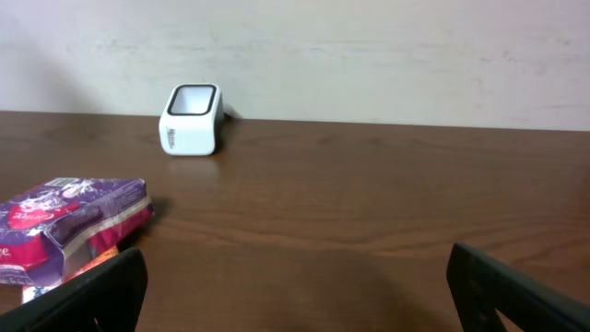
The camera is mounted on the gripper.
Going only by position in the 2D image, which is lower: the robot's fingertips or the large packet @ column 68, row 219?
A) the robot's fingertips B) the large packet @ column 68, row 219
A
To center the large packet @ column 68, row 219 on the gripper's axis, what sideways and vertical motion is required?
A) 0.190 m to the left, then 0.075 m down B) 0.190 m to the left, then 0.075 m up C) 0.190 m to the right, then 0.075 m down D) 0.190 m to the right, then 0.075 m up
A
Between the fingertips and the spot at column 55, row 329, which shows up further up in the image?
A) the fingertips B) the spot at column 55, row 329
A
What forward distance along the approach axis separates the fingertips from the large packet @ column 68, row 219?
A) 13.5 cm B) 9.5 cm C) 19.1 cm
A
